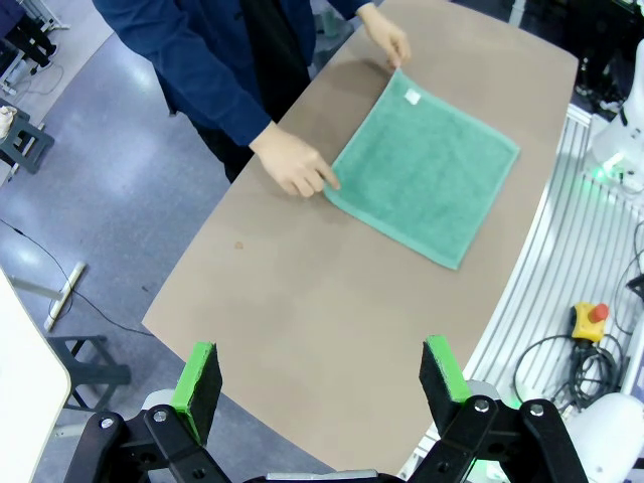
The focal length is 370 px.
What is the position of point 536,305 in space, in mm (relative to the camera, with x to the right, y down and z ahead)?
(497, 132, 733)

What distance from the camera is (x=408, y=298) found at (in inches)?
25.67

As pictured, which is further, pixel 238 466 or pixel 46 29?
pixel 46 29

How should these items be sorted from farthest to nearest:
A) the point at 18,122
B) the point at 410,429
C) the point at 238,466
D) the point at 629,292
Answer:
the point at 18,122
the point at 238,466
the point at 629,292
the point at 410,429

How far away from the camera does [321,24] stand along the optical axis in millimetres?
1542

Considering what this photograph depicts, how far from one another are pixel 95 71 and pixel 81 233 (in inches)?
63.43

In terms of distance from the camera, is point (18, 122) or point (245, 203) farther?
point (18, 122)

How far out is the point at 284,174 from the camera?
2.061ft

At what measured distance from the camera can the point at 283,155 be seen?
0.62 m

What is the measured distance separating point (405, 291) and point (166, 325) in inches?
19.23

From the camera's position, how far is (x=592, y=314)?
24.96 inches

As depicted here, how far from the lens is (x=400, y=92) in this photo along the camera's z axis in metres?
0.79

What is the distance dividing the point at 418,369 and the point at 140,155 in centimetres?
206.6

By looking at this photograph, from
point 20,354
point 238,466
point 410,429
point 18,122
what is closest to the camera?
point 410,429

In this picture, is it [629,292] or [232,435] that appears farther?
[232,435]

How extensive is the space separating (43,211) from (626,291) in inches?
122.02

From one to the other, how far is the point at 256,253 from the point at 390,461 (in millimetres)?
476

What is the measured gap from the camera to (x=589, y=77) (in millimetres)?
1533

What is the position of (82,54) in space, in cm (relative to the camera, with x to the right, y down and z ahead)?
(-233.6, -188.9, 266.6)

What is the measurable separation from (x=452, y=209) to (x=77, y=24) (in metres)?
4.58

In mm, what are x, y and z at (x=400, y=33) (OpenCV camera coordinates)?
(175, -467, 689)

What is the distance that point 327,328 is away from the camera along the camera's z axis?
25.94 inches

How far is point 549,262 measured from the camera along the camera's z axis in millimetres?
757
